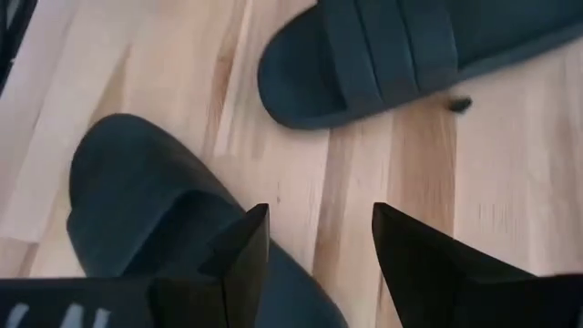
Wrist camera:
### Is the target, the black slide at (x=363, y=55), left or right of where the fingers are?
Right.

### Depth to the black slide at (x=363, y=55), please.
175 millimeters.

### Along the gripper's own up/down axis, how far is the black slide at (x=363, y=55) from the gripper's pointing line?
Up by 55 millimeters.

